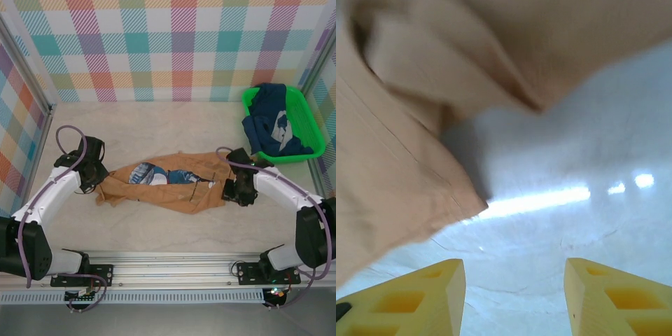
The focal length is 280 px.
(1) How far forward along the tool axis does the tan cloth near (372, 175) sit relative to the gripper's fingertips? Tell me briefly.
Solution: Approximately 3.7 cm.
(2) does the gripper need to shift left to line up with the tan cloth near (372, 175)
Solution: yep
